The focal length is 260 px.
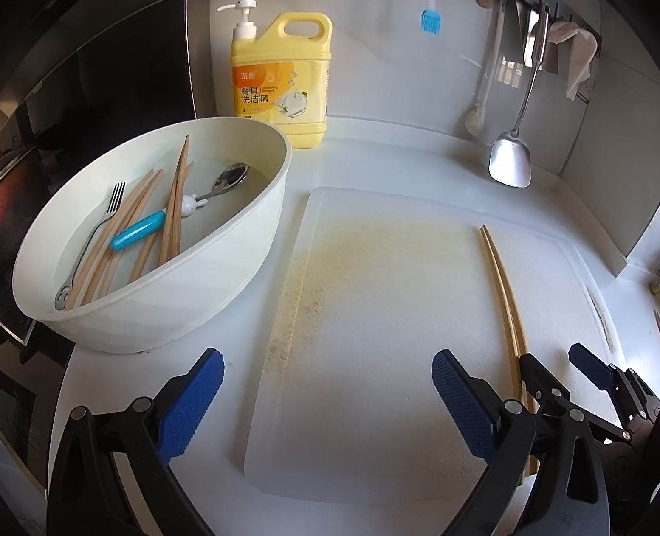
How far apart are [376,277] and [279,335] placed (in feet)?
0.27

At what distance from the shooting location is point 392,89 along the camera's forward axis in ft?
1.16

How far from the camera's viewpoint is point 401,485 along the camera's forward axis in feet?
0.32

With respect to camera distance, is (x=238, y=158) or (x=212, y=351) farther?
(x=238, y=158)

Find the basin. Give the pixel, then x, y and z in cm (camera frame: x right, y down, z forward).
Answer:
(260, 232), at (-4.3, -2.2, 15.6)

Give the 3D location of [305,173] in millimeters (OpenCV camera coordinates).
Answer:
(-31, -120, 315)

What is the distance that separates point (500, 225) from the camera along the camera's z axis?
0.844 ft

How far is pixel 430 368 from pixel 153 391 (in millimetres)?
182

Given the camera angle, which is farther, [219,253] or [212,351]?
[219,253]

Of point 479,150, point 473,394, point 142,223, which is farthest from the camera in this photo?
point 479,150

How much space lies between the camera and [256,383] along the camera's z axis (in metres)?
0.14

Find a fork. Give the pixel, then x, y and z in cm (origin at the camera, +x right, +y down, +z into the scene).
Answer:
(114, 203), at (-25.4, -7.9, 22.2)

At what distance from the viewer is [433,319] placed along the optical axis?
0.17 meters

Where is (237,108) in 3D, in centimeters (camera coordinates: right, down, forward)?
(-13.2, -23.3, 30.8)

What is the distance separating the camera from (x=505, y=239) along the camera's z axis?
0.24 meters

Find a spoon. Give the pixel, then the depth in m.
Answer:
(228, 179), 0.240 m

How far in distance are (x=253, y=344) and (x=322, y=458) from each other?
85 millimetres

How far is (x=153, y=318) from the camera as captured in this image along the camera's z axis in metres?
0.12

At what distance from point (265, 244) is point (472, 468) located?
0.20m

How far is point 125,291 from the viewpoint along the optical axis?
0.09 metres
